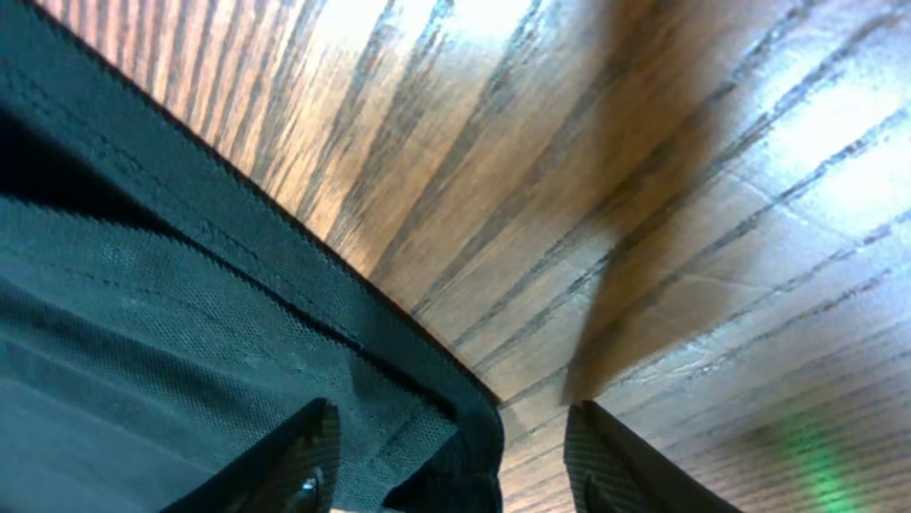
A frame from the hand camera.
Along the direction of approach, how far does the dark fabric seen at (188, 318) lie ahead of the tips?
~1.5 centimeters

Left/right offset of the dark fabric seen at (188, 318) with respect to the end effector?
5.8 centimeters left

